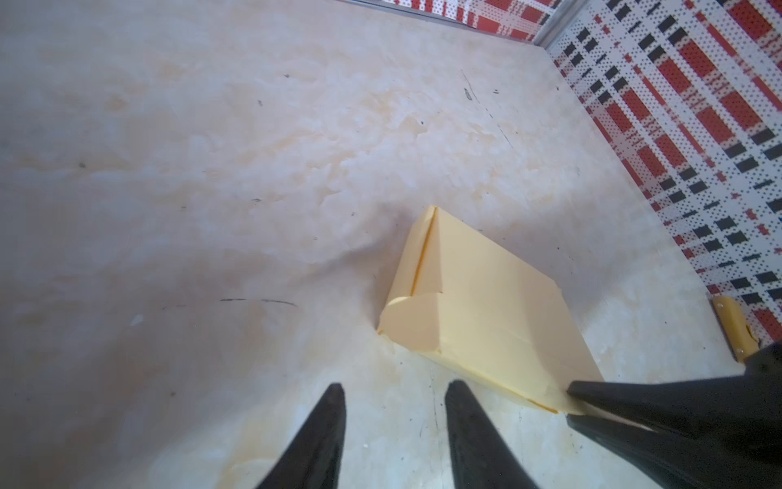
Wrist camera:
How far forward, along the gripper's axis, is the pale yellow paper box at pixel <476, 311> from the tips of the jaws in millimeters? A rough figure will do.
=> 65
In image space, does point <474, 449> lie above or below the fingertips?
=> below
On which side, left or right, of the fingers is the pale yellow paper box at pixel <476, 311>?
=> right
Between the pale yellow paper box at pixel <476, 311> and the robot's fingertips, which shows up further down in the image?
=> the robot's fingertips
